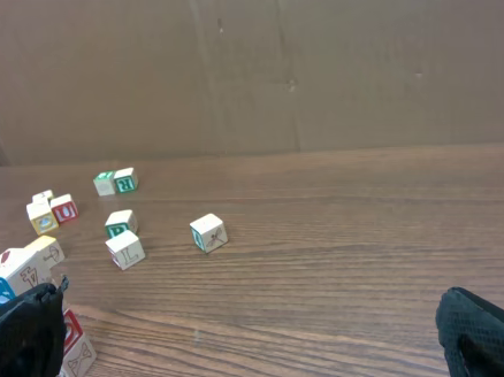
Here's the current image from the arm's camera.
1. What is the lateral distance, with direction, from the gripper tips to the number cube located at (121, 222)? Answer in a sentence.
The side-to-side move that centers the gripper on the number cube located at (121, 222) is 17.9 cm left.
2. Which way is the bird cube located at (208, 228) from the gripper, left or right? Answer in a sentence.
For alignment with the bird cube located at (208, 228), the direction of travel is left.
3. Quick check: fingertips to the bird cube located at (208, 228), along the approach axis, how far? Answer in a sentence.
The forward distance from the fingertips along the gripper's axis to the bird cube located at (208, 228) is 28.6 cm.
